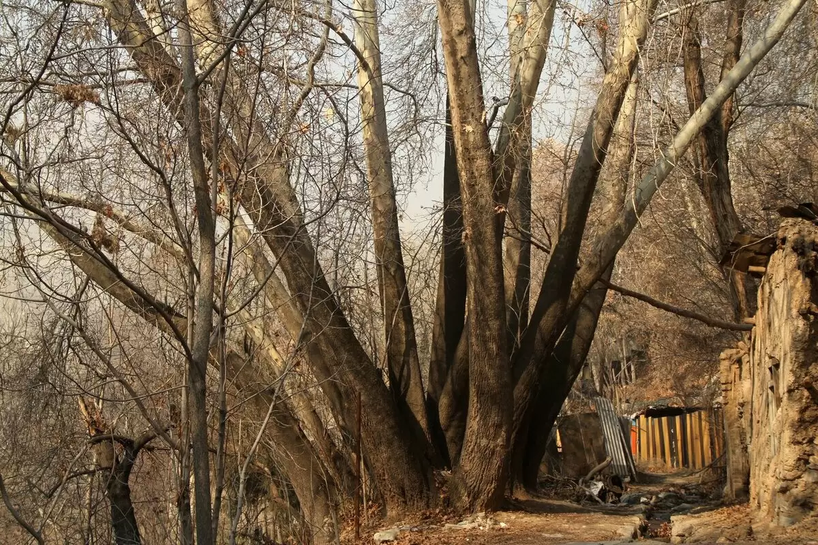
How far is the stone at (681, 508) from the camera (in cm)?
1250.4
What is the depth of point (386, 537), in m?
7.713
